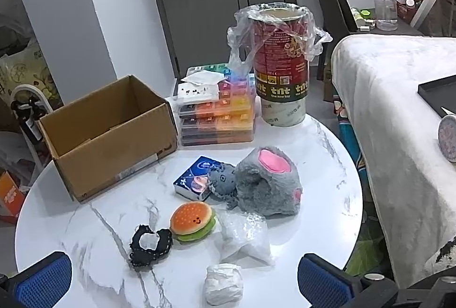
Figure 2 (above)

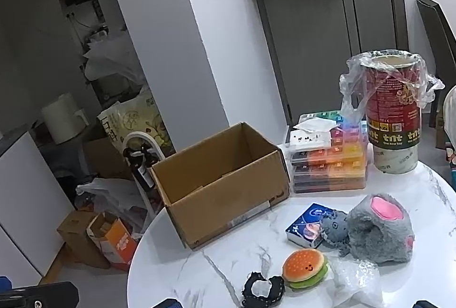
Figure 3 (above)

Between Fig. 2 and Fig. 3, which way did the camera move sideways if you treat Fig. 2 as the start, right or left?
left
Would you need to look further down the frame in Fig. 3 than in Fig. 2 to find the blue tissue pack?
yes
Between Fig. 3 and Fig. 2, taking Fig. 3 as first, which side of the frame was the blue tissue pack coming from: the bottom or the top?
the bottom
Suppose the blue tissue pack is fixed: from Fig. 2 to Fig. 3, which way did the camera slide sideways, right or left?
left
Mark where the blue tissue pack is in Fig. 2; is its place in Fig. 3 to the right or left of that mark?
right
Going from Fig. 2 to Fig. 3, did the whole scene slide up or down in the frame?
down
